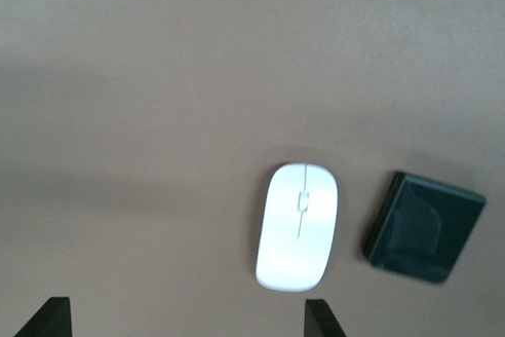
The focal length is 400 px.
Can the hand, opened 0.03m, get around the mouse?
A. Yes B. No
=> B.
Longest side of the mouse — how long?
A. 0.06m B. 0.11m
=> B.
